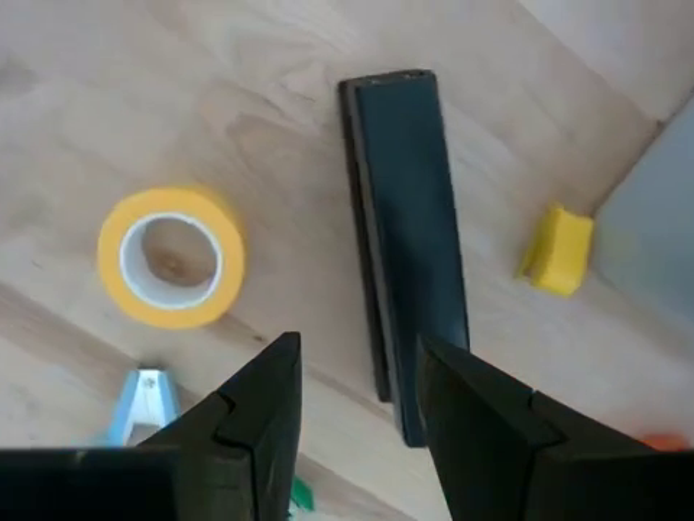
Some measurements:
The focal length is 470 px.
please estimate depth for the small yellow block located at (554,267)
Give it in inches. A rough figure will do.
8
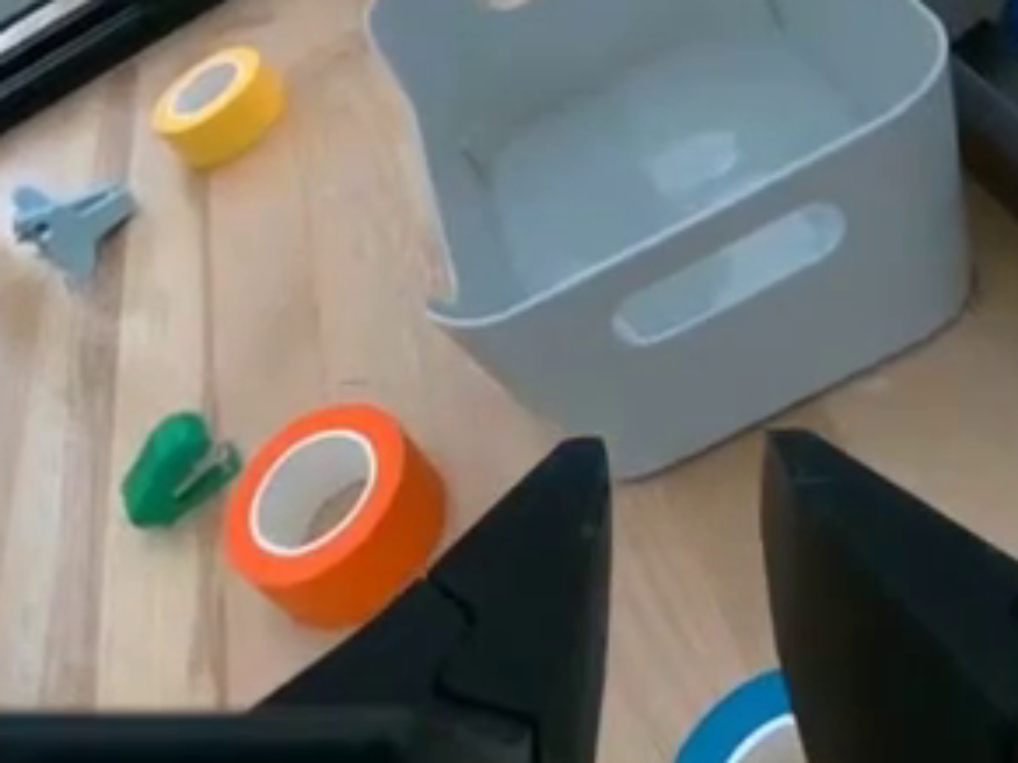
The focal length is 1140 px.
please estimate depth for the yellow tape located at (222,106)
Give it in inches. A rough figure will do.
21
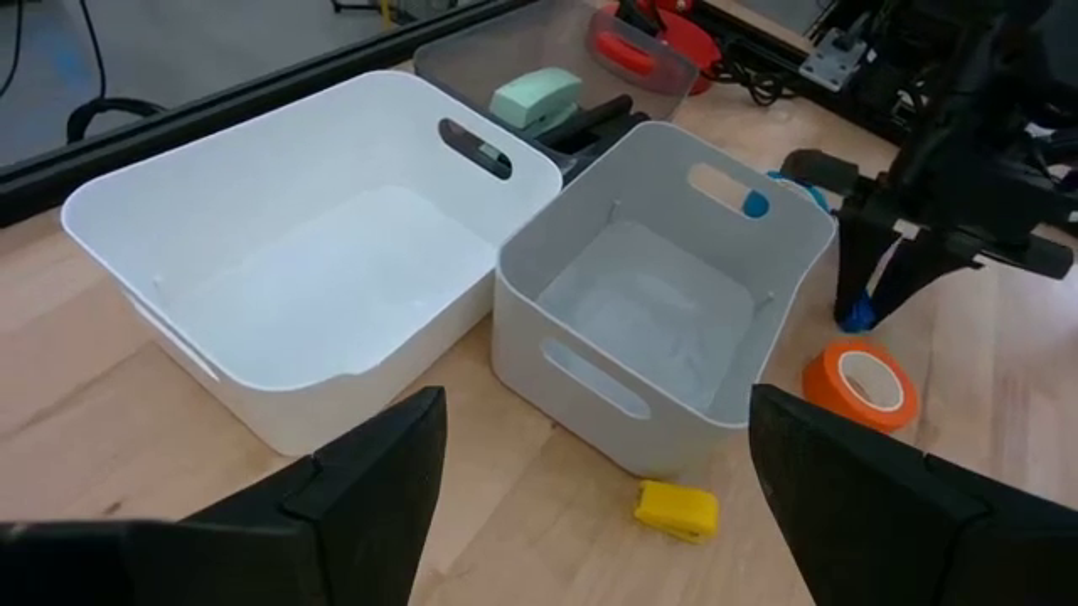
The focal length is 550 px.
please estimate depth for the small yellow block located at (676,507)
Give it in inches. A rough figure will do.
10
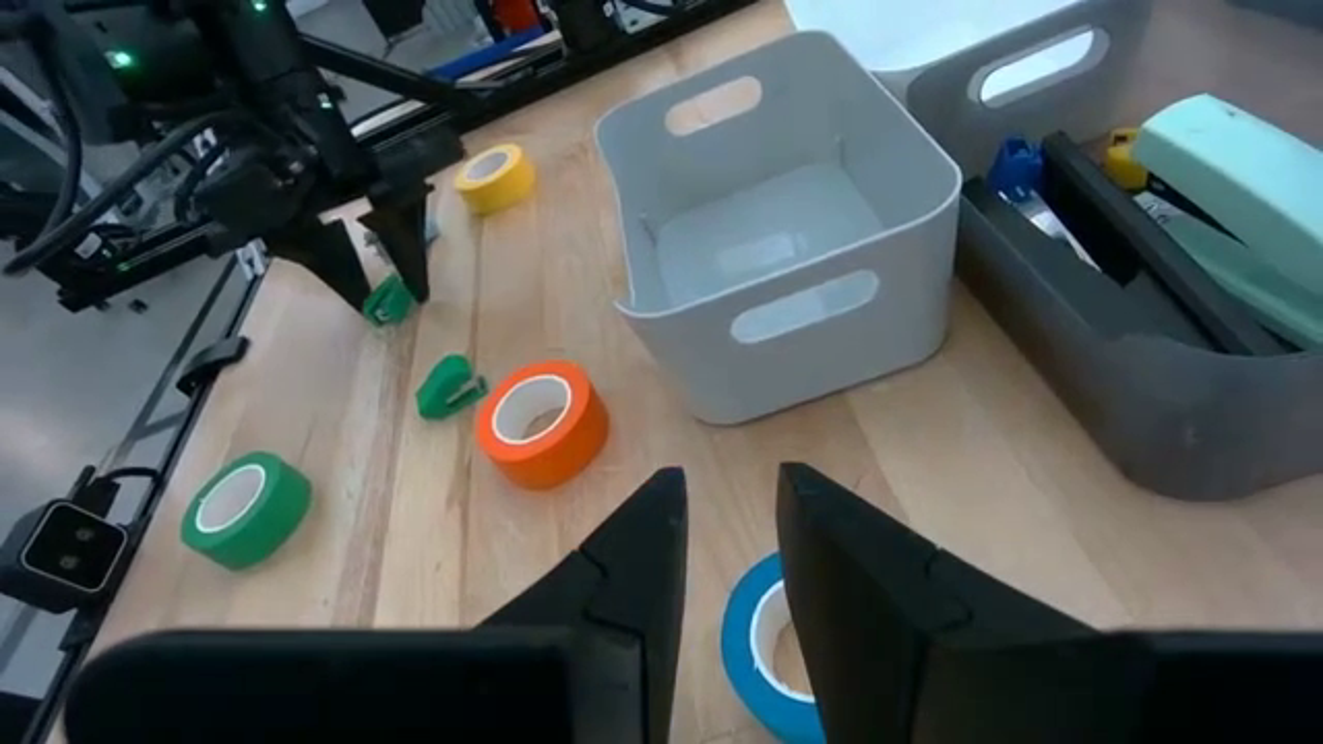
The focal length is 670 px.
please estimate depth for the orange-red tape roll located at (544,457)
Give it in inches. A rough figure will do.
12
